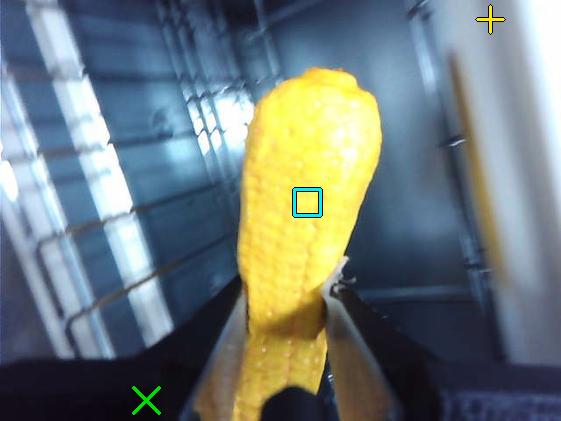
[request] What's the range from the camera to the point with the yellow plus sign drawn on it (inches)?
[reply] 3.9 in.
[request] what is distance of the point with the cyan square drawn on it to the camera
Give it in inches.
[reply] 4.2 in.
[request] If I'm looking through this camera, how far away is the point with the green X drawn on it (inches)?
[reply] 2.8 in.
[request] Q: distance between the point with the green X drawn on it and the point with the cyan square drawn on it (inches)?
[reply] 2.3 in.
